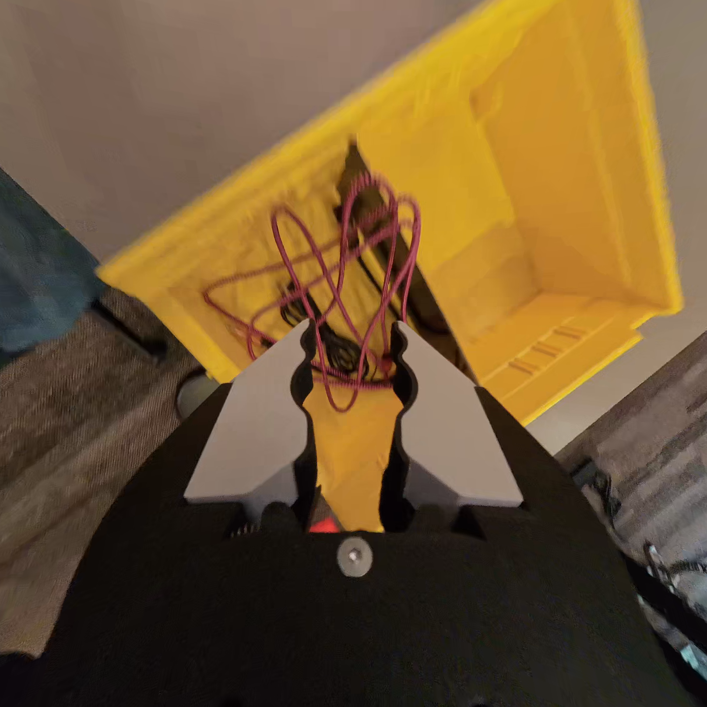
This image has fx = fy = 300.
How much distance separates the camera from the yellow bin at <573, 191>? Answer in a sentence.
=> Its depth is about 215 millimetres.
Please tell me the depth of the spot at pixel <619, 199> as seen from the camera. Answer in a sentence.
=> It's roughly 195 millimetres from the lens.
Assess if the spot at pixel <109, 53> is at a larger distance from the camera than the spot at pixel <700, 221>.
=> Nope.
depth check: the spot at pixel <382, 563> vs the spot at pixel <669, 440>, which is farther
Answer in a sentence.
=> The spot at pixel <669, 440> is more distant.
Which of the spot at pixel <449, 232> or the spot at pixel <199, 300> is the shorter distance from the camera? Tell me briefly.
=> the spot at pixel <199, 300>
